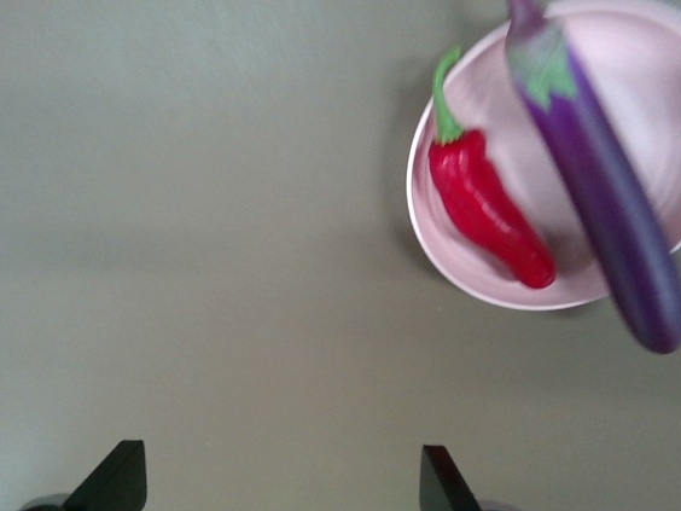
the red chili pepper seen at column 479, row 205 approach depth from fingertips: 6.0 in.
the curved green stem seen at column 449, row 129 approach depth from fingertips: 5.6 in.
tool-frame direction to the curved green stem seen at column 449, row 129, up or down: Up.
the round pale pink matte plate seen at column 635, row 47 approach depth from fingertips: 5.3 in.
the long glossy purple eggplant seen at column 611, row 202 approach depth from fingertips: 4.6 in.
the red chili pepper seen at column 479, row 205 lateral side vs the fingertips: Right.
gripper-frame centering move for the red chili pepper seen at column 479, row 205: Right by 4.7 in, up by 4.2 in.
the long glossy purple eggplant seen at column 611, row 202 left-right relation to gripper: Right.
